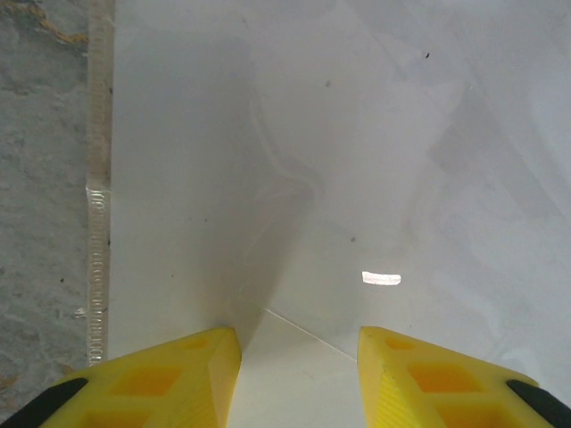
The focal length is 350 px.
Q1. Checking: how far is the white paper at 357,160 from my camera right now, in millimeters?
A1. I'd say 88mm.

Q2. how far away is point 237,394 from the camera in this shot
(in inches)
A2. 3.7in, roughly.

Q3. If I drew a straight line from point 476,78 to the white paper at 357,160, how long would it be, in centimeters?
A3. About 3.9cm apart.

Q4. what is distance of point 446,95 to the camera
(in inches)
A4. Estimated at 3.5in.

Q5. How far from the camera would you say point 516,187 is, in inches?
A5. The depth is 4.1in.

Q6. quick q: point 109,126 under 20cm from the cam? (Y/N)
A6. Y

